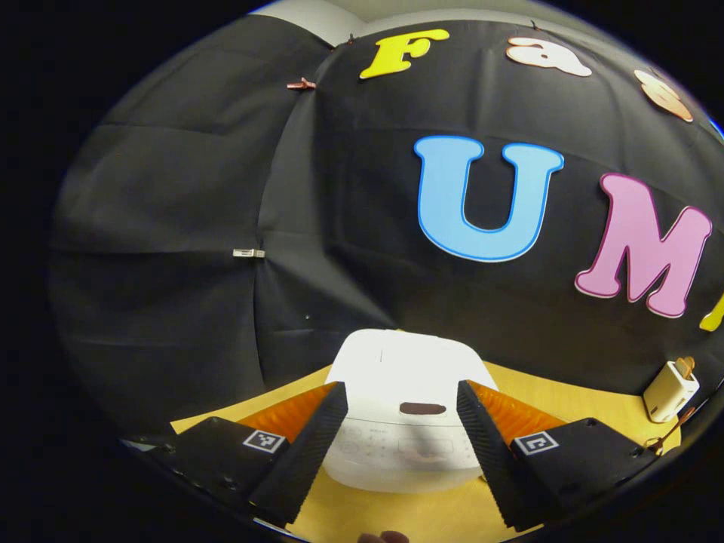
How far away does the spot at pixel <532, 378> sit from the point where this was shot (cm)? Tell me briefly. The camera is separated from the spot at pixel <532, 378> by 50 cm.
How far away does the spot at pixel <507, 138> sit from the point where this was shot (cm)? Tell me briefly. The camera is separated from the spot at pixel <507, 138> by 37 cm.
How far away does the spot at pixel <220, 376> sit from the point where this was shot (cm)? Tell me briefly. The camera is separated from the spot at pixel <220, 376> by 68 cm.
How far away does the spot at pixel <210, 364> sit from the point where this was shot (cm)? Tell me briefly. The camera is separated from the spot at pixel <210, 364> by 65 cm.
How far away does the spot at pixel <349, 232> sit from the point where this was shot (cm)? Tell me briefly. The camera is separated from the spot at pixel <349, 232> by 70 cm.
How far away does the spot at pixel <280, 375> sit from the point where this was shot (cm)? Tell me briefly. The camera is separated from the spot at pixel <280, 375> by 80 cm.
